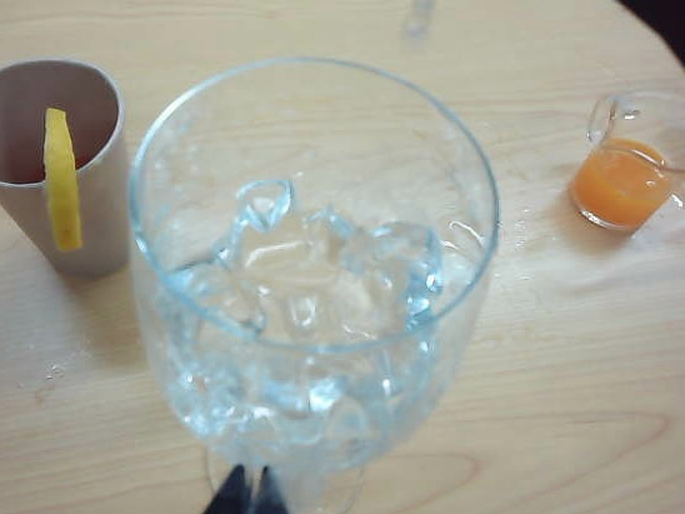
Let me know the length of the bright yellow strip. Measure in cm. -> 5.4 cm
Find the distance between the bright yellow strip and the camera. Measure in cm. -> 20.0 cm
